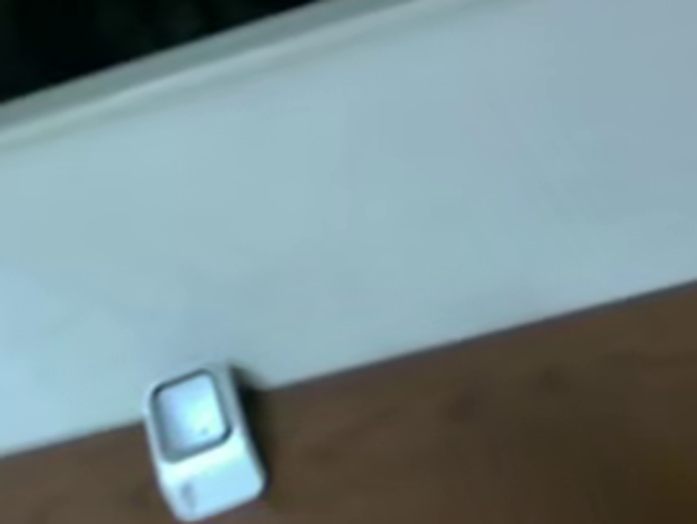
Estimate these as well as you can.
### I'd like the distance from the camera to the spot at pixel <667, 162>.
31 in

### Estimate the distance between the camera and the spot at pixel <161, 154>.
29 in

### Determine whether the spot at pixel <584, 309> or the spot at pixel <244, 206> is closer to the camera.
The spot at pixel <244, 206>

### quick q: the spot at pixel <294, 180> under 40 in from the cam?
Yes

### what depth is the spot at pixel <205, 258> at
32 in

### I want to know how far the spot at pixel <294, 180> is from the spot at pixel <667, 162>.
14 in

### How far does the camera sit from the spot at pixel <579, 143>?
30 in

